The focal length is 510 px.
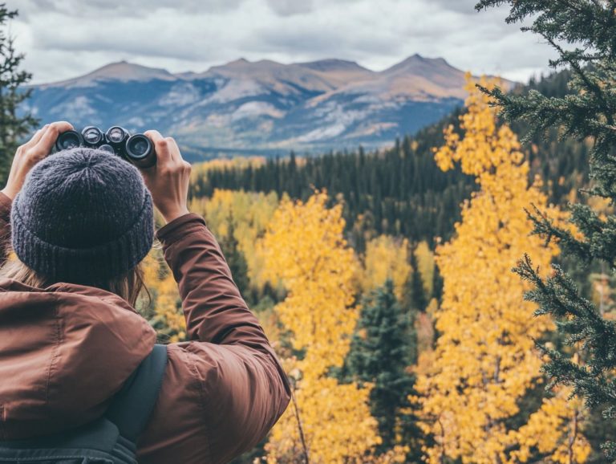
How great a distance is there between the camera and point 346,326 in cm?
1398

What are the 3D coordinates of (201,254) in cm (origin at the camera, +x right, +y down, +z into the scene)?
(-37, 8, 177)

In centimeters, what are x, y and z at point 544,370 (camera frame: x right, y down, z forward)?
(128, 75, 278)

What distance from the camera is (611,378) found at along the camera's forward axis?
9.61ft

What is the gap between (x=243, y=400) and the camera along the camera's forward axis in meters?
1.52

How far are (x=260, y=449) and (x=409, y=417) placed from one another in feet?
23.7

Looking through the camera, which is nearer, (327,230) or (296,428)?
(296,428)

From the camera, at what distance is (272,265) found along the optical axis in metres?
14.6

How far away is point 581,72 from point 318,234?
37.4 ft

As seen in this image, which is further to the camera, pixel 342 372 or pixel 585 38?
pixel 342 372

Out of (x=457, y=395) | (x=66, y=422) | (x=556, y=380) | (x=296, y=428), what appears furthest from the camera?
(x=296, y=428)

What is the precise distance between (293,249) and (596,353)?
1149cm

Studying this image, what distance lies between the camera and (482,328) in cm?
938

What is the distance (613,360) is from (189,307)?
222 cm

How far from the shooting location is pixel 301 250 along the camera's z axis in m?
13.9

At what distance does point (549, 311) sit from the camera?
2736mm

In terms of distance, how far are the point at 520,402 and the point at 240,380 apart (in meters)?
27.4

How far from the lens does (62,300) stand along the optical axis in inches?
51.7

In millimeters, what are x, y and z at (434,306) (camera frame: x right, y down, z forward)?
(14858, 8726, 60156)

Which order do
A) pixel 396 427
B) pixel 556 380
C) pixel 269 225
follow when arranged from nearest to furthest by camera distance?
pixel 556 380 → pixel 269 225 → pixel 396 427

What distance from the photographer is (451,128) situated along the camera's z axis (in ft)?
27.8

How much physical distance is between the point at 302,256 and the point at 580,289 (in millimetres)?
11051

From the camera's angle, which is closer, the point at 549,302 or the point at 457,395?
the point at 549,302
